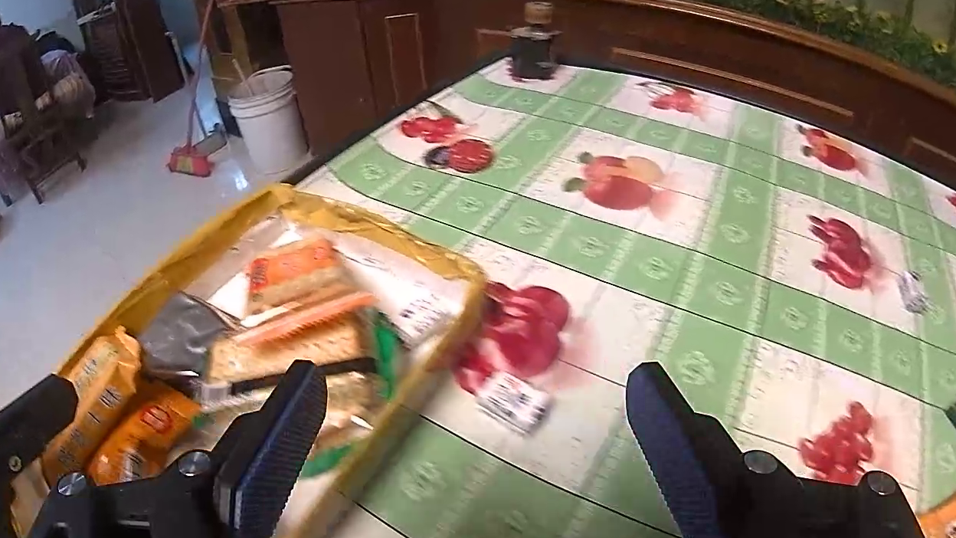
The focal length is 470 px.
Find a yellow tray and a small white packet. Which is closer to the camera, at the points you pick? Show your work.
Yellow tray: at (464, 272), depth ≈ 26.1 cm
Small white packet: at (512, 400), depth ≈ 21.8 cm
Depths: 21.8 < 26.1
Closer to the camera: small white packet
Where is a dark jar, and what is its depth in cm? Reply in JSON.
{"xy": [534, 44], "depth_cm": 52.1}
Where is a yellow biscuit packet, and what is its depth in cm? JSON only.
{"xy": [93, 404], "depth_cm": 16.3}
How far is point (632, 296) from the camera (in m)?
0.280
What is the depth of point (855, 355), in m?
0.222
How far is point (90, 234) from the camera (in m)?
1.650
